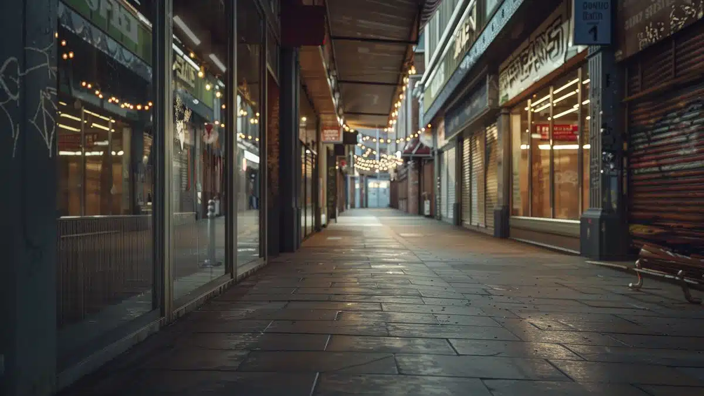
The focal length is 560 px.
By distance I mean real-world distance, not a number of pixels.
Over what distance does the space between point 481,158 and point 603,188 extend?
9625mm

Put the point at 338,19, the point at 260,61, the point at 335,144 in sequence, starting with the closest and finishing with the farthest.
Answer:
1. the point at 260,61
2. the point at 338,19
3. the point at 335,144

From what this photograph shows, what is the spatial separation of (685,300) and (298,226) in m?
7.70

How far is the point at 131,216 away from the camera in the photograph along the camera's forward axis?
5.12 meters

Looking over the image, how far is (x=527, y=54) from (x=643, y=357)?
1105 cm

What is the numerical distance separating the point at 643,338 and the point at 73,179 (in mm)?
4951

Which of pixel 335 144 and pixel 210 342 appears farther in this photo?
pixel 335 144

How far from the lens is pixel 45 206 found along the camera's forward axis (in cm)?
304

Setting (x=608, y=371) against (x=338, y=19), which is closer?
(x=608, y=371)

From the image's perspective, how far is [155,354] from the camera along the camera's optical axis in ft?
13.4

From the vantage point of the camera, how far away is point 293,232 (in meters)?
11.9

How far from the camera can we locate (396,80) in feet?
61.5

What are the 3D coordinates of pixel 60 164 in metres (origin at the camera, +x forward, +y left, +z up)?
(4.41, 2.29, 0.26)

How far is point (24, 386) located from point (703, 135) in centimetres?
858

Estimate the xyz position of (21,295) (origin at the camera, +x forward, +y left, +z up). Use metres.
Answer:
(2.85, 1.68, -0.50)

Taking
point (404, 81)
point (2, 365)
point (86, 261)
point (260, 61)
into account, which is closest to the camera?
point (2, 365)

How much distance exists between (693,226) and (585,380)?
5.89 meters

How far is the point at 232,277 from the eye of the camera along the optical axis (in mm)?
7449

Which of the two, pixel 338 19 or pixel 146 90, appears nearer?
pixel 146 90

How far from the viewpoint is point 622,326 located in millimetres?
5113

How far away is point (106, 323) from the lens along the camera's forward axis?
4.60 meters

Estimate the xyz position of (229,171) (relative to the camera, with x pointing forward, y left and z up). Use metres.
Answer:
(7.48, 1.64, 0.35)

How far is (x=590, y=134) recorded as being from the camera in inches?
410
